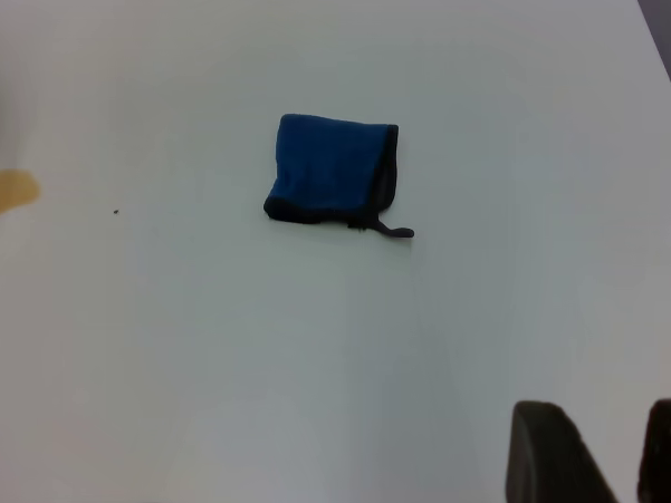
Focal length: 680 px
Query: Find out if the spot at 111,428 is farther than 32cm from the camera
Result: Yes.
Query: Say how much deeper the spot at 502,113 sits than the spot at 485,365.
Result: 13.4cm.
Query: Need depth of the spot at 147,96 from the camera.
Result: 64.9cm.
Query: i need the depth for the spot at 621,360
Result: 51.1cm.
